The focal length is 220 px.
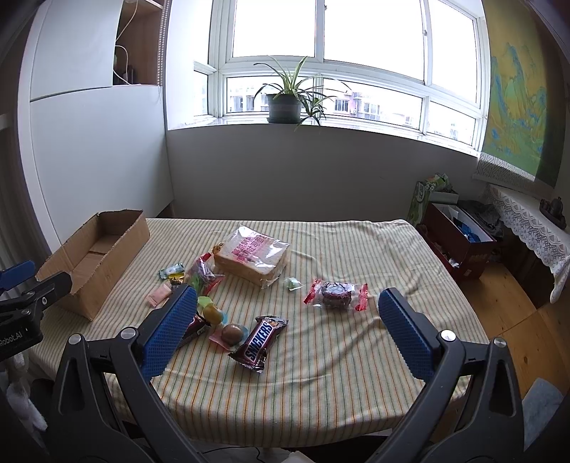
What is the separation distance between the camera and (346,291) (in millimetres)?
278

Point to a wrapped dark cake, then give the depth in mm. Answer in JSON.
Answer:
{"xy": [337, 293], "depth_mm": 278}

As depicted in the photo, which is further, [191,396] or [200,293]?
[200,293]

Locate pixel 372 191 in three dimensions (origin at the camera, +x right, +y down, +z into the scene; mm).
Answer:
(372, -142, 879)

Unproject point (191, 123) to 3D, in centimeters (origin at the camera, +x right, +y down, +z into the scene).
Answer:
(-48.3, -51.7, 95.8)

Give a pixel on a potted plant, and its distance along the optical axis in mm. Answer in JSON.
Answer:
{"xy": [285, 103], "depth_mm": 719}

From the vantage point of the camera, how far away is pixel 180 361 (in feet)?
0.652

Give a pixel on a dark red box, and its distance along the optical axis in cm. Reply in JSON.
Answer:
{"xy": [459, 246], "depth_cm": 57.6}

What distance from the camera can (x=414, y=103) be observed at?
1.307 m

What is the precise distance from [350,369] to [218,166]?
2.695ft

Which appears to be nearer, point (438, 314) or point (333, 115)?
point (438, 314)

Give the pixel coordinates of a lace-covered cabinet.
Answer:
[534,228]

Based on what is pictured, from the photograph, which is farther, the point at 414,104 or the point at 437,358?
the point at 414,104

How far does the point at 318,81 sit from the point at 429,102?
91.3 cm

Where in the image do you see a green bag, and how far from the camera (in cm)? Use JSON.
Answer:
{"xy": [426, 195], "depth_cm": 78.2}

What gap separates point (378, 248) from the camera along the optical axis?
1.333ft

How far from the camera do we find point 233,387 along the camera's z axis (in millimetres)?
182

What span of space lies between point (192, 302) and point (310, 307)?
219mm

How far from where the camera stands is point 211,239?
424mm

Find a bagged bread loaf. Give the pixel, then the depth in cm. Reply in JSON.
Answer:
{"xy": [250, 258], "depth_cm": 32.9}

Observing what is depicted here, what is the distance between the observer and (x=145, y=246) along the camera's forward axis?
1.290 feet

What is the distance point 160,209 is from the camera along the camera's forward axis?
789mm

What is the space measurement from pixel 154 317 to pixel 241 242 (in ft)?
0.922
